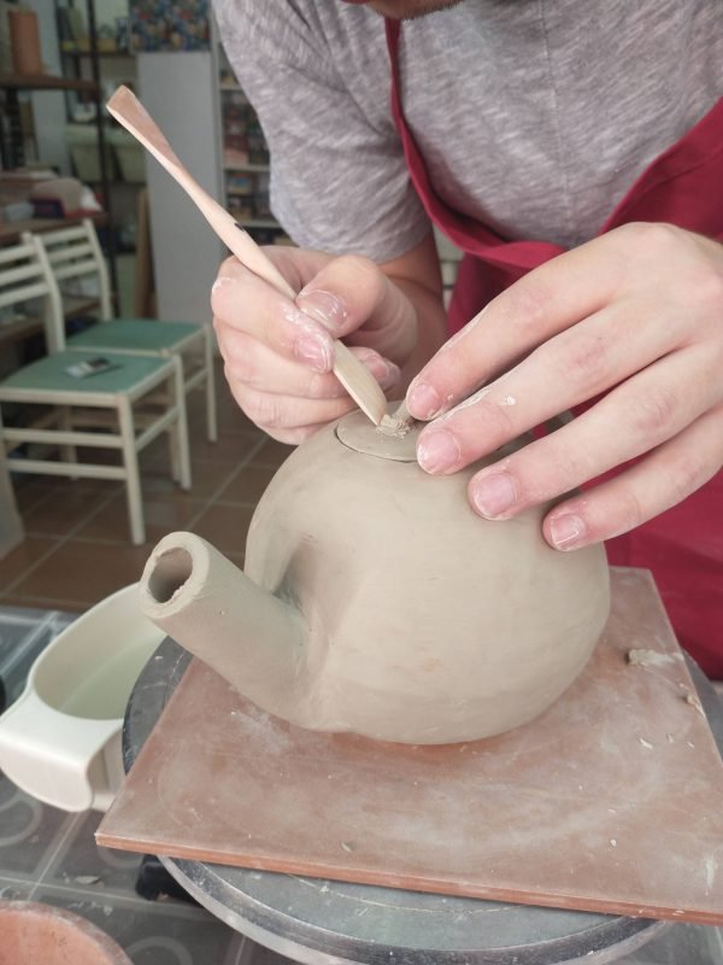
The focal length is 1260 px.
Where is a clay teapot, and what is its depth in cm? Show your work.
Pixel: (383, 597)
Opposite edges: (148, 568), (600, 626)
Apparent size = sqrt((600 - 148)^2 + (626 - 568)^2) = 456 px
True size: about 19.2 cm
Depth = focal length * true size / apparent size = 1260 * 19.2 / 456 = 53.1 cm
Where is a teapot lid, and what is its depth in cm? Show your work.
Pixel: (378, 438)
Opposite edges: (336, 428), (416, 446)
Apparent size = sqrt((416 - 336)^2 + (446 - 428)^2) = 82 px
True size: about 3.6 cm
Depth = focal length * true size / apparent size = 1260 * 3.6 / 82 = 55.3 cm
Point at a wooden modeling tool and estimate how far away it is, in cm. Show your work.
Pixel: (241, 244)
Opposite edges: (113, 94), (383, 415)
Apparent size = sqrt((383 - 113)^2 + (415 - 94)^2) = 419 px
True size: about 18.1 cm
Depth = focal length * true size / apparent size = 1260 * 18.1 / 419 = 54.4 cm
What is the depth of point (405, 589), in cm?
52.3
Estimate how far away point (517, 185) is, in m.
0.704
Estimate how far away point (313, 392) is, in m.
0.602
